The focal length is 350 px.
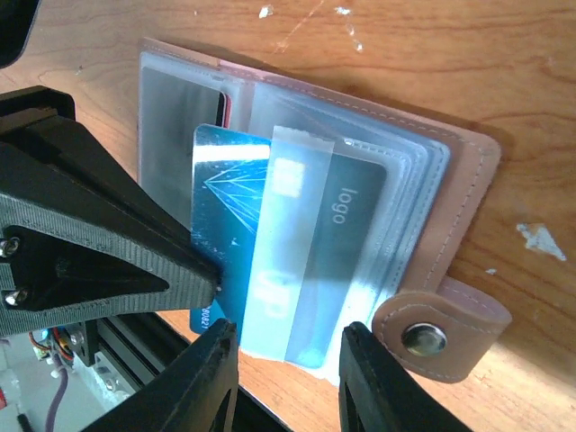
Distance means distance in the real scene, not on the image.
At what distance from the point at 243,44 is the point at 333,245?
83mm

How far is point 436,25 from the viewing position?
0.090 m

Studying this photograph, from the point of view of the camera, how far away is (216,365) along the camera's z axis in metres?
0.074

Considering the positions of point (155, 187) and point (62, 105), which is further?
point (155, 187)

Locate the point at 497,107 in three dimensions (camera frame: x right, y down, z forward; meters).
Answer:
(0.052, -0.026, 0.086)

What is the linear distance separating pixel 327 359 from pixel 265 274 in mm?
38

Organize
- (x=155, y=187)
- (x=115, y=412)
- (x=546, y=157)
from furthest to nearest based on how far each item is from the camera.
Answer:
(x=155, y=187), (x=546, y=157), (x=115, y=412)

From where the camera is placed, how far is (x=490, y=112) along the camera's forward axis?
0.087 metres

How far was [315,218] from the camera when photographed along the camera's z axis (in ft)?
0.334

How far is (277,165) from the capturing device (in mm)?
98

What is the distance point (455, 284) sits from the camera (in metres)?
0.100

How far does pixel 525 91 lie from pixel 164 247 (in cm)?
10.7

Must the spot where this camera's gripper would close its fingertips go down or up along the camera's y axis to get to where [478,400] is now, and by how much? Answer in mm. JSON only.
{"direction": "down", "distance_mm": 24}

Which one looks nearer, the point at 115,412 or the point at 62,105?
the point at 115,412

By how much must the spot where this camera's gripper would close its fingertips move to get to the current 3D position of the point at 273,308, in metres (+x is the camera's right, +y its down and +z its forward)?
(-0.006, -0.001, 0.022)

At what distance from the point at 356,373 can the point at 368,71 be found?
3.23 inches

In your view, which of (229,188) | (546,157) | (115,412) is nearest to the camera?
(115,412)

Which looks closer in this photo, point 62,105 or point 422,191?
point 422,191

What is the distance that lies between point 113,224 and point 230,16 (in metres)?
0.088

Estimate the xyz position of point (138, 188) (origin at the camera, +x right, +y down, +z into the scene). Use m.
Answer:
(-0.052, -0.009, 0.123)

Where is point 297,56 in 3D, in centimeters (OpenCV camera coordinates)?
(0.3, -5.3, 11.8)

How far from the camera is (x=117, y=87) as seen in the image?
19.3cm

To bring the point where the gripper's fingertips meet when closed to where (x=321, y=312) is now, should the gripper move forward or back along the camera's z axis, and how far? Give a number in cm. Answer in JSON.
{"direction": "forward", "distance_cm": 1.9}

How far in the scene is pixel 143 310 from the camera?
121mm

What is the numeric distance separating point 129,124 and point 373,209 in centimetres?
15.4

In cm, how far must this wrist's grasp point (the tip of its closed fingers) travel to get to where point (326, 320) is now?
2.2

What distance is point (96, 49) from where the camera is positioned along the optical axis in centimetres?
19.7
